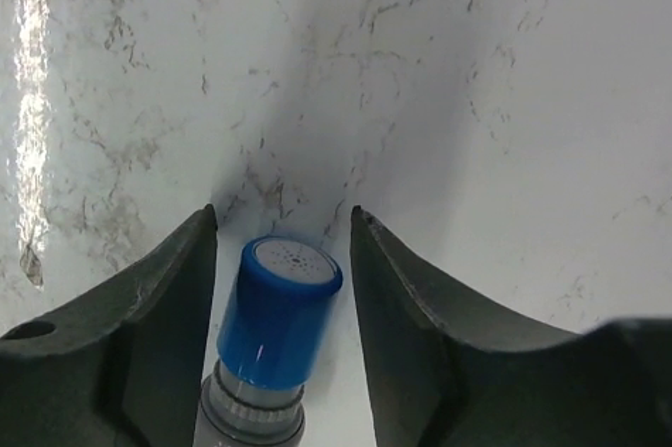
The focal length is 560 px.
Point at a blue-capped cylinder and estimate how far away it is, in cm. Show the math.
Pixel: (289, 282)
Edges: (250, 385), (300, 243)
Span in pixels = √((300 - 250)² + (385 - 243)²) = 151 px
Real span ≈ 3.7 cm
Depth = focal length · real span / span in pixels = 560 · 3.7 / 151 = 13.7 cm
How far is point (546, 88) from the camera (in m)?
0.142
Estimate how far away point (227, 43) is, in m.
0.138
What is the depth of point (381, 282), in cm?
9.9
